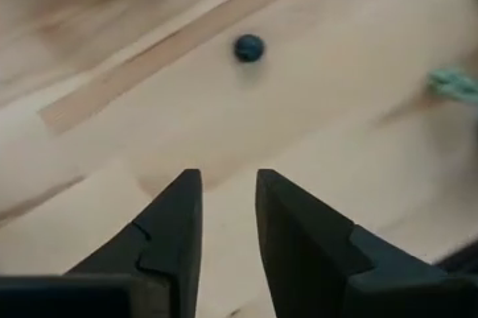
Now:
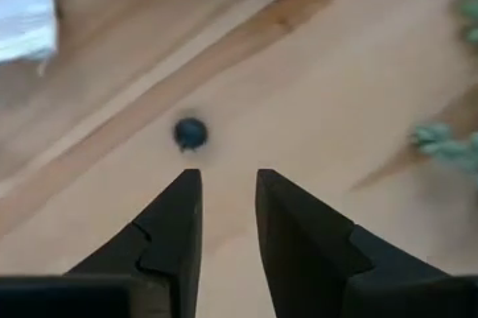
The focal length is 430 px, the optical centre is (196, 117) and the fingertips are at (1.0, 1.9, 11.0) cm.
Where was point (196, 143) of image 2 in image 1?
[252, 58]
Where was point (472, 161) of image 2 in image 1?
out of view
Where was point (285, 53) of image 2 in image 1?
out of view
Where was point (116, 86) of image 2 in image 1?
out of view
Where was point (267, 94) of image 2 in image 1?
[315, 23]
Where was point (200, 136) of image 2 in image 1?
[257, 52]
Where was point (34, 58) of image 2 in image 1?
out of view
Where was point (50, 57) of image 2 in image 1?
out of view
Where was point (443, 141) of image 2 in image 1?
[458, 80]
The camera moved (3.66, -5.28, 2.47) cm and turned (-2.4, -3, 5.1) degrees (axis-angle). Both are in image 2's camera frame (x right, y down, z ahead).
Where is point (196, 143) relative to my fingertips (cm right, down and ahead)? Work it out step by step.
Match in image 1: (252, 58)
Lens distortion: small
Without the rotation = (252, 58) rotated by (2.4, 3, -5.1) degrees = (269, 33)
Disparity in y = 33 − 143 = -110 px
Pixels from centre = 33 − 117 = -84 px
Depth = (focal length × move down − pixels from centre × move ahead) / disparity = (430 × (-5.28) − (-84) × 2.47) / (-110) = (-2270.4 − (-207.48)) / (-110) = -2062.92 / (-110) = 18.8 cm
Right of the camera = (x − centre x) × depth / focal length = (196 − 196) × 18.8 / 430 = 0.0 cm
Down from the camera = (y − centre y) × depth / focal length = (143 − 117) × 18.8 / 430 = 1.1 cm
From the fingertips = (right, down, depth) − fingertips = (0.0, 1.1, 18.8) − (1.0, 1.9, 11.0) = (-1.0, -0.8, 7.8) cm
Would closing now pinch that exact spot? no
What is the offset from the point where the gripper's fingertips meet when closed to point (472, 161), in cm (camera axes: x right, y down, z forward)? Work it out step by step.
Match in image 1: out of view, so can't triangulate
Depth by eye ≈ 18.4 cm
Right of the camera = (x − centre x) × depth / focal length = (472 − 196) × 18.4 / 430 = 11.8 cm
Down from the camera = (y − centre y) × depth / focal length = (161 − 117) × 18.4 / 430 = 1.9 cm
From the fingertips = (right, down, depth) − fingertips = (11.8, 1.9, 18.4) − (1.0, 1.9, 11.0) = (10.8, 0.0, 7.4) cm
Would closing now pinch that exact spot? no
